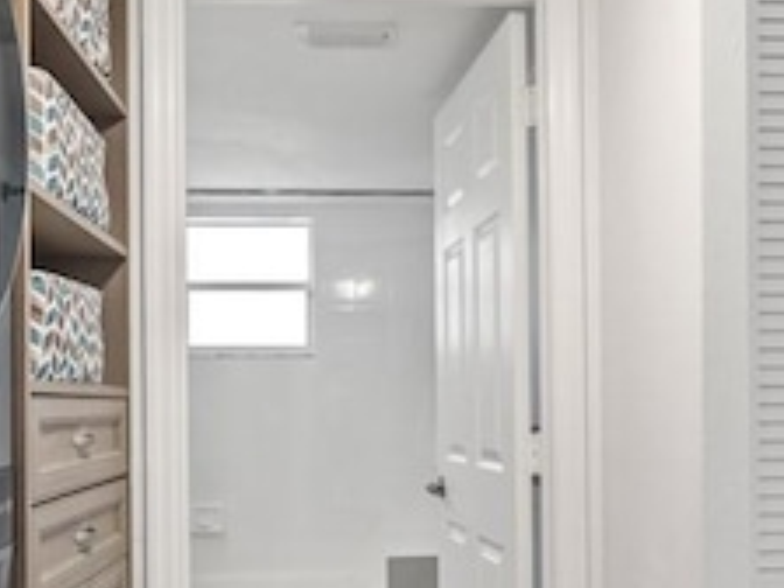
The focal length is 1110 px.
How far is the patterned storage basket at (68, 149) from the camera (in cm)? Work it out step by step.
Edges: (29, 67), (106, 231)
Physical size: about 29.4 cm
Apparent size = sqrt((106 - 29)^2 + (231 - 67)^2) = 181 px
Depth = focal length * physical size / apparent size = 1110 * 29.4 / 181 = 180.3 cm
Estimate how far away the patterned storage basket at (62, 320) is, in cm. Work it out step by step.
Edges: (65, 276), (65, 384)
Physical size: about 17.9 cm
Apparent size = 384 - 276 = 108 px
Depth = focal length * physical size / apparent size = 1110 * 17.9 / 108 = 184.0 cm
